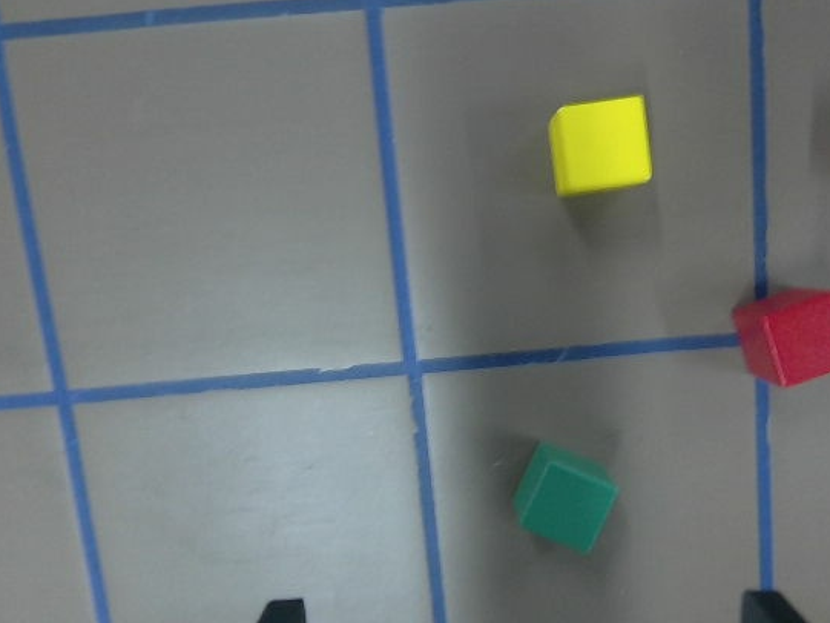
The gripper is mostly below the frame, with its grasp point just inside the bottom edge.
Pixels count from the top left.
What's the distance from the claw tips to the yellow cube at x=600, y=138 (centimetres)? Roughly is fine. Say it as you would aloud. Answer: Thirty-two centimetres
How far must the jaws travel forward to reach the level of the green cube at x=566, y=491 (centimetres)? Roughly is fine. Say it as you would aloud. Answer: Twenty-nine centimetres
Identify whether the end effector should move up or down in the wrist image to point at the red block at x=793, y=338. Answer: Up
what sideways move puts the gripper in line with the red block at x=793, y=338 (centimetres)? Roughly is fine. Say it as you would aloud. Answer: Right by nineteen centimetres
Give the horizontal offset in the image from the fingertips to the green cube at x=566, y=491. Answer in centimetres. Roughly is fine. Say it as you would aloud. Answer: Right by five centimetres
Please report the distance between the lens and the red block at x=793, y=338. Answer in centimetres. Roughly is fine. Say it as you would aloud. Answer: Forty-four centimetres
